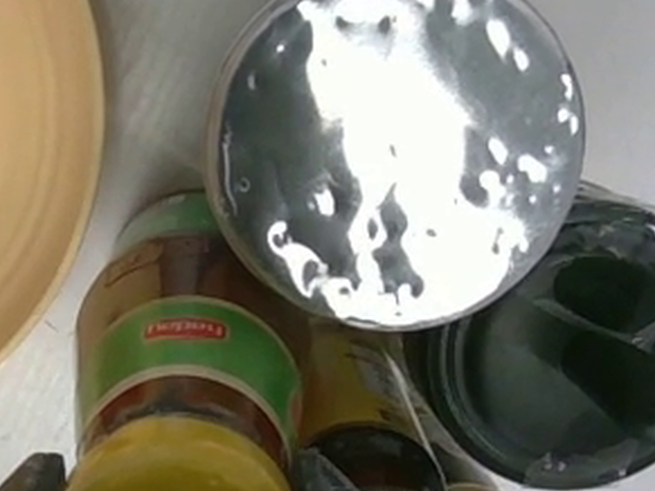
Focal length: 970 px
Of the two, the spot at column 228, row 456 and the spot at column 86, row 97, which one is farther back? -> the spot at column 86, row 97
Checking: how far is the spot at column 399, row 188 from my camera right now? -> approx. 0.153 m
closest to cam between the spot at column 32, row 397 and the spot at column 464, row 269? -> the spot at column 464, row 269
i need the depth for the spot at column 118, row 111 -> approx. 0.293 m
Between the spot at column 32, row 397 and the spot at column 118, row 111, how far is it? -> approx. 0.096 m
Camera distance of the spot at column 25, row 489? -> approx. 0.116 m
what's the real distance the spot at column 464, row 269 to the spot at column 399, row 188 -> approx. 0.016 m
